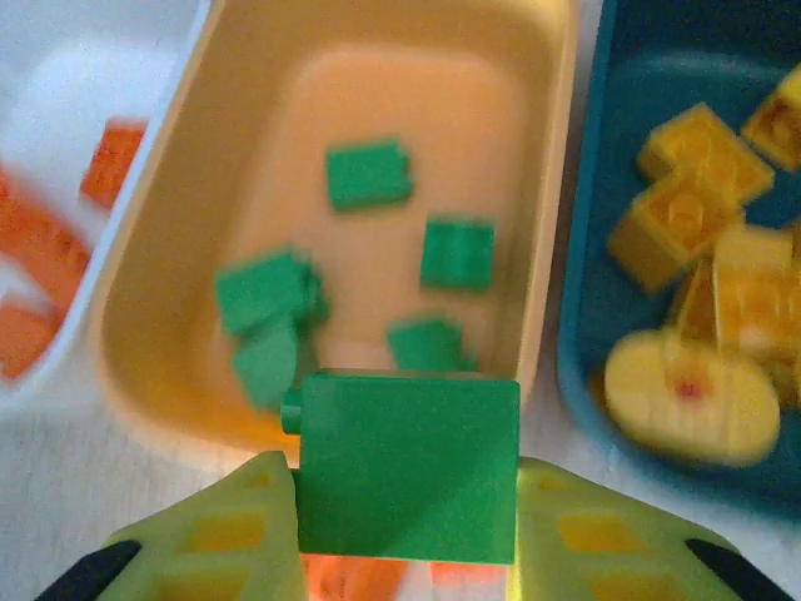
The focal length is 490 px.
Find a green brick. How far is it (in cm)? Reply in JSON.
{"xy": [407, 463], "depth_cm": 8.3}
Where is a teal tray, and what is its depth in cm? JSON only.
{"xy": [651, 69], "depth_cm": 26.3}
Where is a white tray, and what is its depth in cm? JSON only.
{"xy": [63, 75], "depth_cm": 30.0}
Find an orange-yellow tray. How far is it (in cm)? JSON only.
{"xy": [160, 238], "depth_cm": 20.5}
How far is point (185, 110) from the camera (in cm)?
21.0
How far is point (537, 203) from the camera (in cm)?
18.5
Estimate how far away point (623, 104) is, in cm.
25.9
